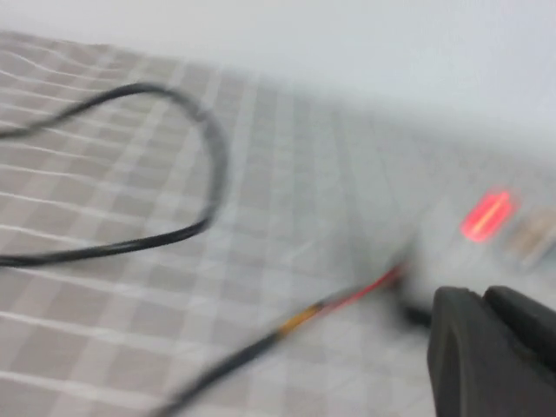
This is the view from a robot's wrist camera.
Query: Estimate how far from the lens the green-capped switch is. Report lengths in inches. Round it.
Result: Not in the image.
Query: Give the pixel coordinates of the glowing button switch.
Result: x=486, y=216
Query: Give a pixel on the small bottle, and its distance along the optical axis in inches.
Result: Not in the image.
